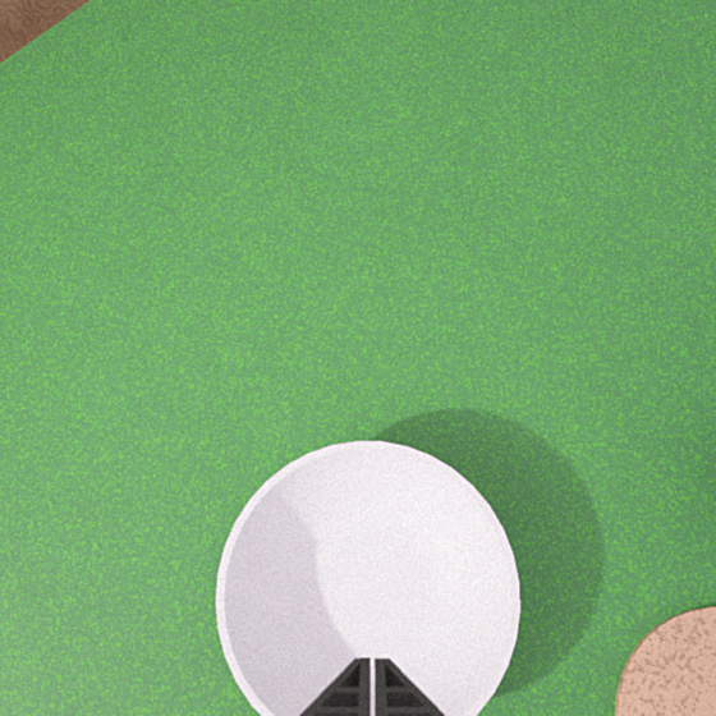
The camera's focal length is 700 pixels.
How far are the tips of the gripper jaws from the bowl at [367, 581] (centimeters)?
13.1 centimeters.

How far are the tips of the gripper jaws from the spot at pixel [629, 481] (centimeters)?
18.1 centimeters.

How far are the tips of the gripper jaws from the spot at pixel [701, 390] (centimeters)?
21.9 centimeters.

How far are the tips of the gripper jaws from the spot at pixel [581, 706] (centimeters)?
15.5 centimeters.

